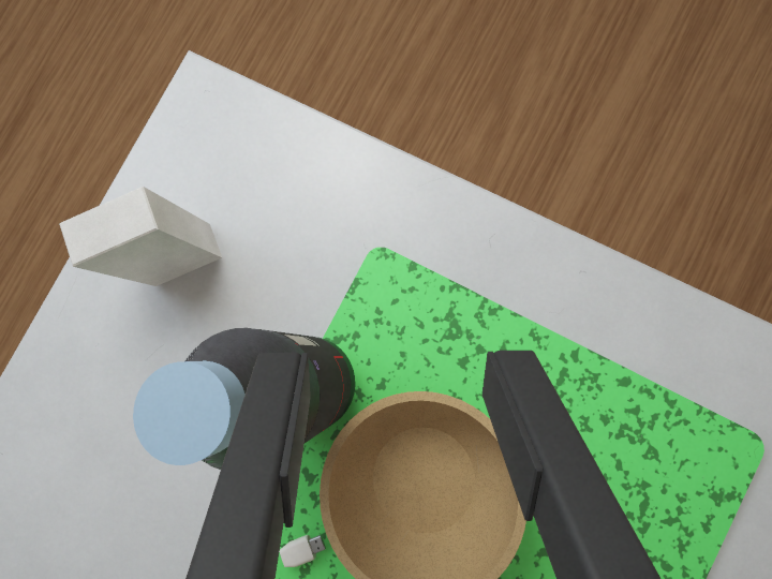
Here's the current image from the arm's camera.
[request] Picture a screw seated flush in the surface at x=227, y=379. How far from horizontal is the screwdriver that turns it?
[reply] 1°.
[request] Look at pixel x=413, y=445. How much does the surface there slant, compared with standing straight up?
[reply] 90°.
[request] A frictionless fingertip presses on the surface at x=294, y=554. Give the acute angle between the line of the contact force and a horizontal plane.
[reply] 88°.
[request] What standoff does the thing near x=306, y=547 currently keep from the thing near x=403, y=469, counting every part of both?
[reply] 0.027 metres.
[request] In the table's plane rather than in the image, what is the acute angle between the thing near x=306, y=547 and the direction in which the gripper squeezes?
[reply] 22°.
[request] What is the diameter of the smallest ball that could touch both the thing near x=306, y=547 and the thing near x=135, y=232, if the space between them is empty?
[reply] 0.170 metres.
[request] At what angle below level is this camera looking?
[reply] 81°.
